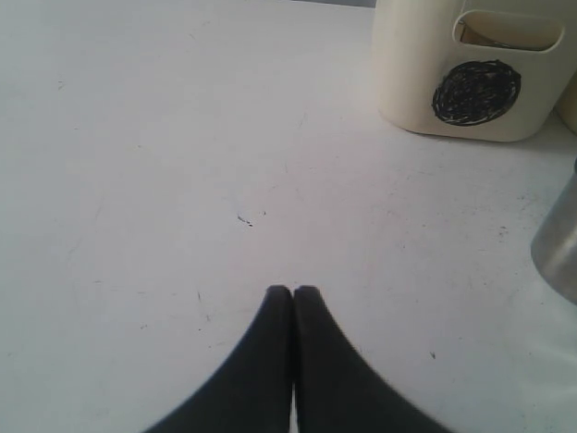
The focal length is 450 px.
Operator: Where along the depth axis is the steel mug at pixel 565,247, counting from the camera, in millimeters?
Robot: It's about 209 millimeters away.
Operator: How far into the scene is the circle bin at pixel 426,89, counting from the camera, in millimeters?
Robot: The depth is 277 millimeters.
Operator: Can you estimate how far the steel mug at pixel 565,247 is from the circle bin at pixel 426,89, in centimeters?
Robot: Around 12.1 centimeters.
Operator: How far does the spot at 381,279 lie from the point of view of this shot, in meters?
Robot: Maybe 0.221 meters.
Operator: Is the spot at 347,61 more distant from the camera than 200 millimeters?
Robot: Yes
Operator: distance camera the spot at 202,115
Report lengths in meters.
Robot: Somewhere near 0.322 meters.
